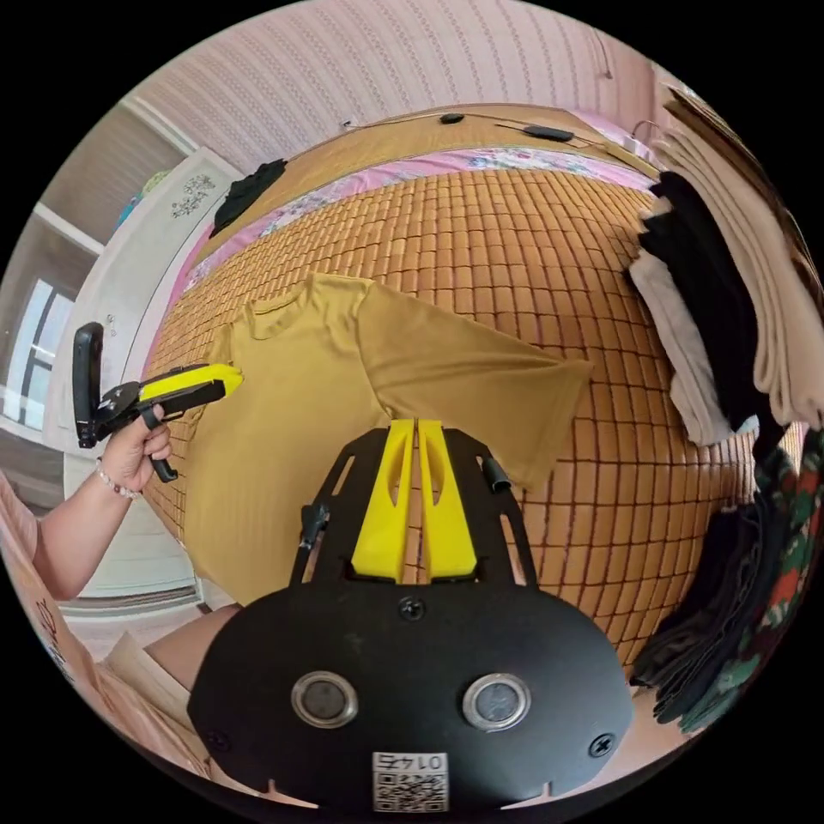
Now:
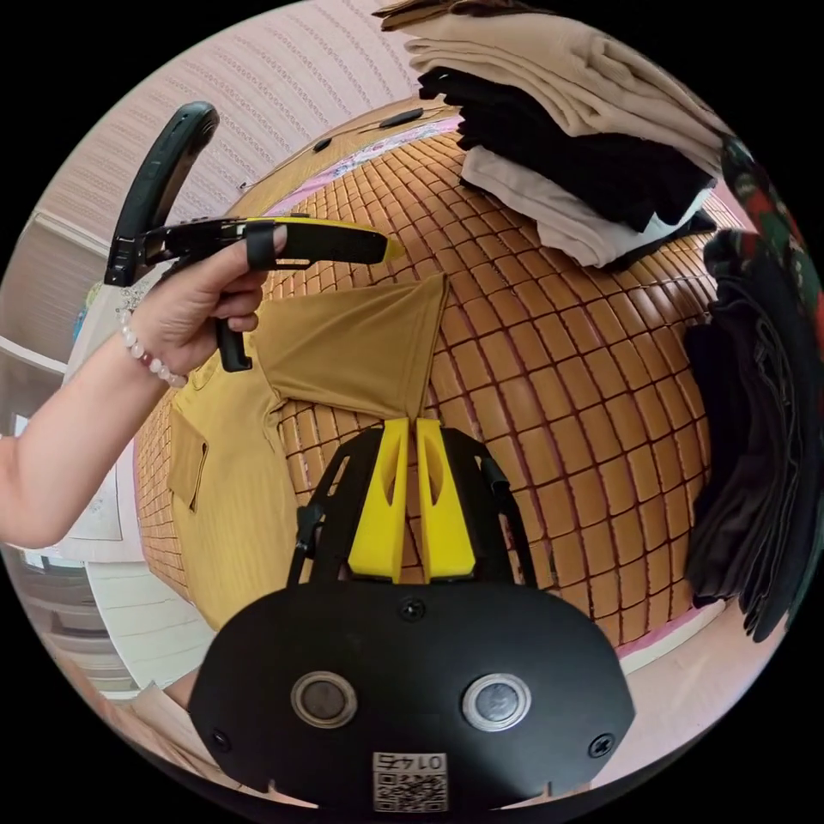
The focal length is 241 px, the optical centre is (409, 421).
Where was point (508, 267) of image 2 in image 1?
[638, 400]
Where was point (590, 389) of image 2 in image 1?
[645, 531]
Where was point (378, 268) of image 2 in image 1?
[528, 324]
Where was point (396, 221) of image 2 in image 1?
[550, 275]
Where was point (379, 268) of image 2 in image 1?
[529, 325]
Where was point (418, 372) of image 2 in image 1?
[541, 468]
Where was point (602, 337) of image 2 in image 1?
[669, 496]
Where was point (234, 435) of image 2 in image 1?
[300, 421]
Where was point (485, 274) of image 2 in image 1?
[621, 397]
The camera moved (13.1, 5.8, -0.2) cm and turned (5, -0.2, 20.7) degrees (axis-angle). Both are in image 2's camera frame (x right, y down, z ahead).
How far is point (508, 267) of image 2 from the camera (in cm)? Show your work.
Same point in image 1: (638, 400)
Lens distortion: too large to triangulate
Estimated depth ~ 19.8 cm
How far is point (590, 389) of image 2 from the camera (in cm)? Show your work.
Same point in image 1: (645, 531)
Lens distortion: too large to triangulate
Estimated depth ~ 15.6 cm
